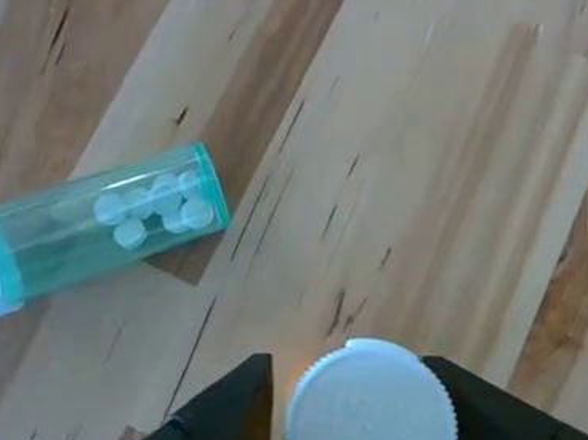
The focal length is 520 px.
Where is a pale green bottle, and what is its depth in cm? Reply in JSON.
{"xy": [82, 226], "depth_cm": 12.8}
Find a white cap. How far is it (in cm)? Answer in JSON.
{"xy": [369, 429], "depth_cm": 7.6}
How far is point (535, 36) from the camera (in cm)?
15.5
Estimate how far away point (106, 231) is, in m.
0.129
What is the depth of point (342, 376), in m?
0.077
